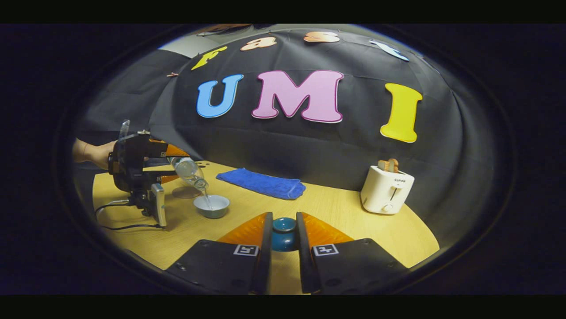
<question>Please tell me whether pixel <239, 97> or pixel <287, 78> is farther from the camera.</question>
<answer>It would be pixel <239, 97>.</answer>
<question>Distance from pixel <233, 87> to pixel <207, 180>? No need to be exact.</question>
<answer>They're about 0.51 m apart.</answer>
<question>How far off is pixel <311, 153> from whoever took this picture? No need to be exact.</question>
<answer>I'd say 0.52 m.</answer>
